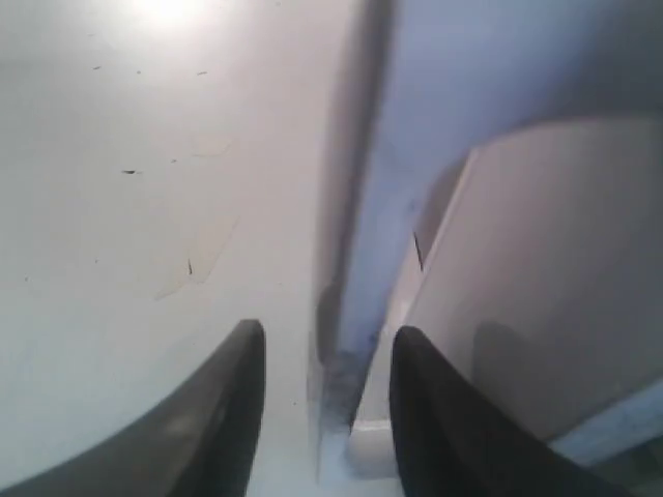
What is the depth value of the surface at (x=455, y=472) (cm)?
roughly 7.0 cm

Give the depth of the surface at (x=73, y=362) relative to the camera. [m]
roughly 0.254 m

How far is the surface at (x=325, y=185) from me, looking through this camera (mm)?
roughly 330 mm

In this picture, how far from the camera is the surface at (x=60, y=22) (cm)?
roughly 42.9 cm

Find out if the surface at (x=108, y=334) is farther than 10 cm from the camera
yes

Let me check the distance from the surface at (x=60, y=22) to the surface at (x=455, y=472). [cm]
roughly 47.8 cm

